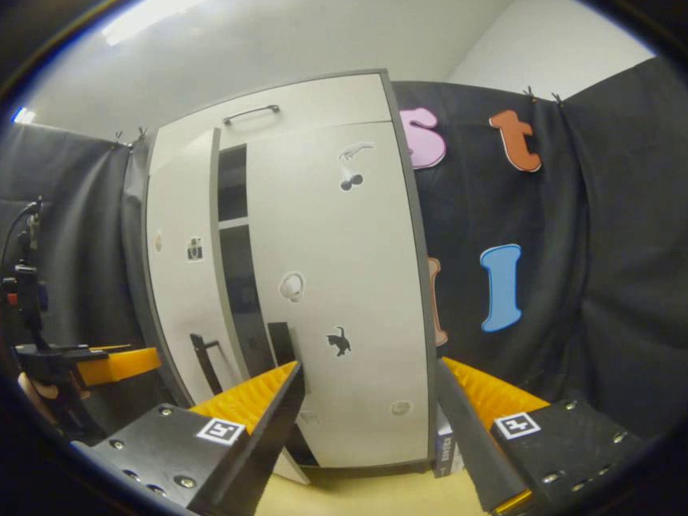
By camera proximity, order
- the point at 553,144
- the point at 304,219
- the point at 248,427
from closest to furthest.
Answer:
the point at 248,427 → the point at 304,219 → the point at 553,144

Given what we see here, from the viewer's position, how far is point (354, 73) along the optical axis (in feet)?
1.314

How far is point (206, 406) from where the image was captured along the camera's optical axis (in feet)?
0.288

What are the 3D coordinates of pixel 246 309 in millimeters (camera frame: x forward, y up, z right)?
(681, -162, -276)

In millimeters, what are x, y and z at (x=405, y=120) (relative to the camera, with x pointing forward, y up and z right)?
(671, 472, 176)

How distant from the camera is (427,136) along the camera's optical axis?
66.9cm

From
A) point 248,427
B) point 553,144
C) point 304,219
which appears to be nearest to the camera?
point 248,427

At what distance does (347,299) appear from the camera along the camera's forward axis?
39.1cm

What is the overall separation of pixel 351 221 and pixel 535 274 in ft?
2.312

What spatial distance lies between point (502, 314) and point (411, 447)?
0.561 meters

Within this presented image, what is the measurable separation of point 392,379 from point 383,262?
22.8 centimetres

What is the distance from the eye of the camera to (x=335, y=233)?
38.9cm

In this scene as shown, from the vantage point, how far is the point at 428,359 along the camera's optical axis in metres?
0.386

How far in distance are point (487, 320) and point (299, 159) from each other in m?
0.761

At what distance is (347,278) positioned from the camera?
39.0cm

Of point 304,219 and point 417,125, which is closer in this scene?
point 304,219

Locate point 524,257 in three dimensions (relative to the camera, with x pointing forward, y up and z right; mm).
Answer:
(692, 3, 577)

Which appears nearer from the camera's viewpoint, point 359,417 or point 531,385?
point 359,417

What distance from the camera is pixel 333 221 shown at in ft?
1.275

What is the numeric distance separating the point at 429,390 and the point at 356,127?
0.529 m

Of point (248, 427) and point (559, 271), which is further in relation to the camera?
point (559, 271)

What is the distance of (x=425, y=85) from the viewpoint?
0.680 metres

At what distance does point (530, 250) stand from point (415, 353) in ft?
2.002
